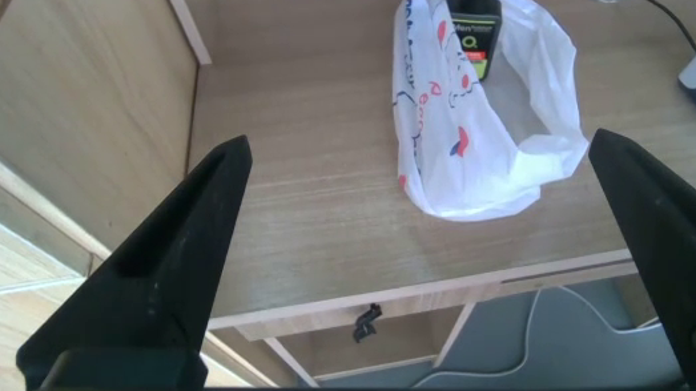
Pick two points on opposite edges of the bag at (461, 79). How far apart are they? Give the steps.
True span ~ 20.1 cm
Endpoints: (392, 85), (573, 70)
Span in the image = sqrt((573 - 392)**2 + (85 - 70)**2) = 182 px
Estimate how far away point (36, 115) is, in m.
0.245
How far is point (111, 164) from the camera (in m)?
0.320
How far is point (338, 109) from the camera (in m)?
0.508
